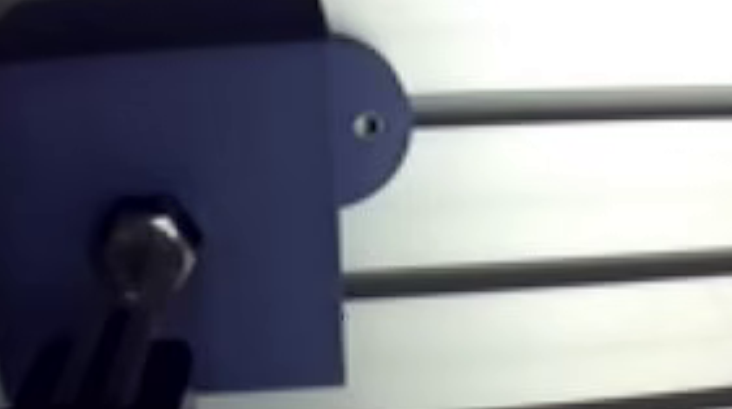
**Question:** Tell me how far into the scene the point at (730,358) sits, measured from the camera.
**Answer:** around 30.1 cm

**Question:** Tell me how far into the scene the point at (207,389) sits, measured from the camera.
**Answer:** around 20.4 cm

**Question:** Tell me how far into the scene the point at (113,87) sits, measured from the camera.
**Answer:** around 17.9 cm

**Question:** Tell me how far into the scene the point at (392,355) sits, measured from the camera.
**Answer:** around 28.9 cm

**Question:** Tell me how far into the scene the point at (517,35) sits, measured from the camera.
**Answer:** around 25.4 cm

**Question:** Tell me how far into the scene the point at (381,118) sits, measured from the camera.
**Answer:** around 23.9 cm

